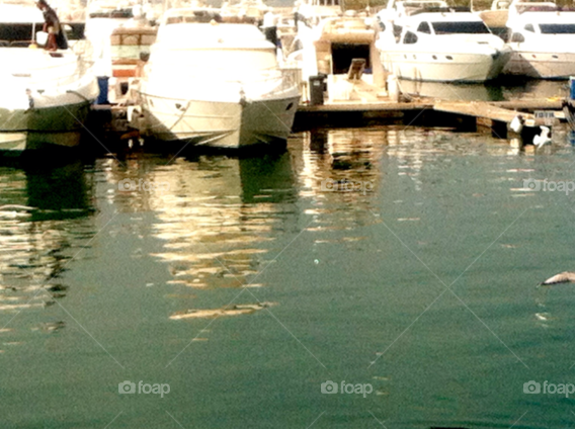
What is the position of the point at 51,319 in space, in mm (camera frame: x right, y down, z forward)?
(-2605, 1156, 14779)

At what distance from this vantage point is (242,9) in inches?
2301

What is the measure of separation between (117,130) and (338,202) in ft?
27.1

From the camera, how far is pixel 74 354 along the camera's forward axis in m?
13.4

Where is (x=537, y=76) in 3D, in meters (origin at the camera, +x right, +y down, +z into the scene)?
(9.26, -5.13, 49.42)

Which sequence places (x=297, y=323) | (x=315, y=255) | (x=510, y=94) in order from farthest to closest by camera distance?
(x=510, y=94), (x=315, y=255), (x=297, y=323)

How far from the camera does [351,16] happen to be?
52179 mm

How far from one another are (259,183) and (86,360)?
1145 centimetres

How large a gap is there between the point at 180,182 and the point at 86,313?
958 cm

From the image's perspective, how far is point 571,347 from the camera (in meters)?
13.4

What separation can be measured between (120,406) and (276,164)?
15.3 m

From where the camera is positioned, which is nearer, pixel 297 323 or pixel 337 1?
pixel 297 323

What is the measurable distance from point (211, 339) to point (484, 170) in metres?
12.8

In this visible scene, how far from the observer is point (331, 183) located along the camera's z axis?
24.3 m

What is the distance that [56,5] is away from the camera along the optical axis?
61.5 meters

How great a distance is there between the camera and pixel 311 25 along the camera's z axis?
53.2 metres

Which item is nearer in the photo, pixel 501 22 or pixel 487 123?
pixel 487 123

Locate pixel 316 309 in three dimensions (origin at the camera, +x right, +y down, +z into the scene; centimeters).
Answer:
(33, 107, 1505)

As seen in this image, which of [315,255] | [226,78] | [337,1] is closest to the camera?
[315,255]

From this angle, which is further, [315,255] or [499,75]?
[499,75]

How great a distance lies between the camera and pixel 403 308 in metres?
15.0

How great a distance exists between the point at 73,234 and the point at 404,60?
2938cm

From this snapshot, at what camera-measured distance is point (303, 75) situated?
1452 inches
